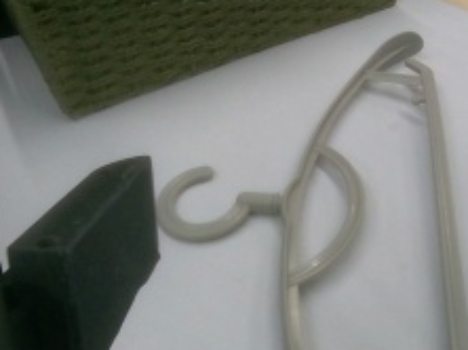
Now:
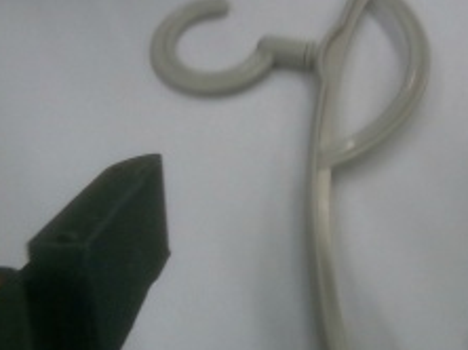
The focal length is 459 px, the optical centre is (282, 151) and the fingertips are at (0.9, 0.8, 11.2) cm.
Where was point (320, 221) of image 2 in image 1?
[292, 325]
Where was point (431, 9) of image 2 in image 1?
[364, 159]
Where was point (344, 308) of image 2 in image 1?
out of view
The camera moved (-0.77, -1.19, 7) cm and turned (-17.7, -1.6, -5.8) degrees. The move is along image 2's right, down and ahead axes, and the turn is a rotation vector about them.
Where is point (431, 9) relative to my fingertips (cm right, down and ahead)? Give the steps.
Same point in image 1: (364, 159)
Lens distortion: small
Without the rotation = (364, 159) rotated by (17.7, 1.6, 5.8) degrees = (387, 23)
Shift in x = 387 - 431 = -44 px
Pixels from centre = 387 - 282 = 105 px
Depth = (focal length * move right - pixels from centre * move ahead) / shift = (459 * (-0.77) - 105 * 7) / (-44) = (-353.43 - 735) / (-44) = -1088.43 / (-44) = 24.7 cm
Right of the camera = (x - centre x) * depth / focal length = (431 - 282) * 24.7 / 459 = 8.0 cm
Down from the camera = (y - centre y) * depth / focal length = (9 - 151) * 24.7 / 459 = -7.6 cm
From the fingertips = (right, down, depth) - fingertips = (8.0, -7.6, 24.7) - (0.9, 0.8, 11.2) = (7.1, -8.4, 13.5) cm
Between the fingers? no
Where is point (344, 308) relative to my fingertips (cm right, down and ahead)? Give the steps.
Same point in image 1: out of view, so can't triangulate
Depth: about 16.4 cm
Right of the camera = (x - centre x) * depth / focal length = (344 - 282) * 16.4 / 459 = 2.2 cm
Down from the camera = (y - centre y) * depth / focal length = (308 - 151) * 16.4 / 459 = 5.6 cm
From the fingertips = (right, down, depth) - fingertips = (2.2, 5.6, 16.4) - (0.9, 0.8, 11.2) = (1.3, 4.8, 5.2) cm
Between the fingers? no
